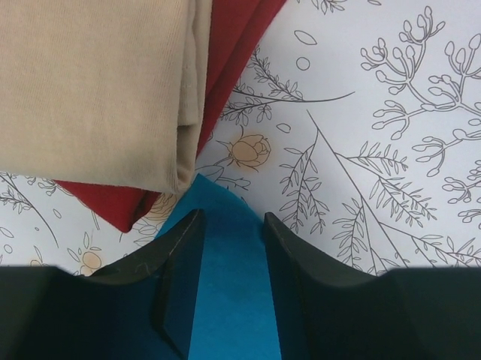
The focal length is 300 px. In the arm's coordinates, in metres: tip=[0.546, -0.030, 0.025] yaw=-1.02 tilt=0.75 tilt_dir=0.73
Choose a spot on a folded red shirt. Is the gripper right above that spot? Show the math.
Folded red shirt: pixel (225, 45)
Going straight down, the gripper lands at: (233, 216)
Gap right in the picture ≈ 0.000 m
Gap up in the picture ≈ 0.079 m
Picture right, in the arm's axes = (cos(yaw), sin(yaw)) = (cos(-1.02), sin(-1.02)) = (0.523, -0.852)
Picture up, in the arm's axes = (-sin(yaw), cos(yaw)) = (0.852, 0.523)
Move = gap right * picture right + gap up * picture up = 0.000 * (0.523, -0.852) + 0.079 * (0.852, 0.523) = (0.067, 0.041) m
Target = tip + move = (0.546, -0.030) + (0.067, 0.041) = (0.613, 0.011) m
Distance to move = sqrt(0.067^2 + 0.041^2) = 0.079 m
Lined up (within 0.02 m)? 0.079 >= 0.02, so no
